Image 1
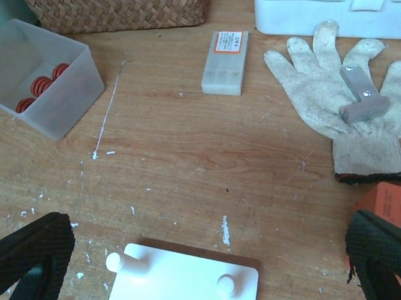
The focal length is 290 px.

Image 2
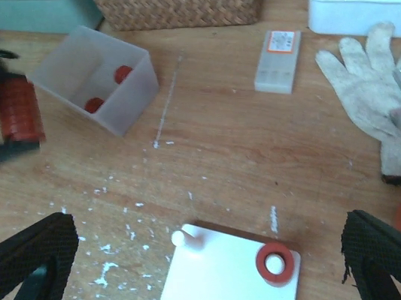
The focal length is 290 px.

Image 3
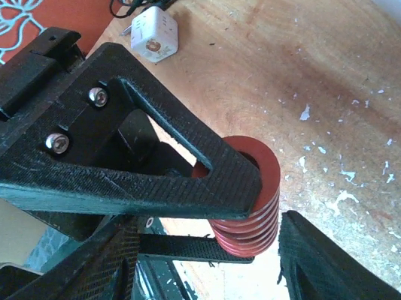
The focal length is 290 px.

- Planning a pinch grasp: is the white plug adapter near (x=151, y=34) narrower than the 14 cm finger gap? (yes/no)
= yes
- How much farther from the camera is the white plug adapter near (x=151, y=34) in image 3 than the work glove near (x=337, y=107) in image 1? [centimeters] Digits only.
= 10.2
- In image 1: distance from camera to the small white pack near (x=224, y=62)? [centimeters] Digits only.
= 36.6
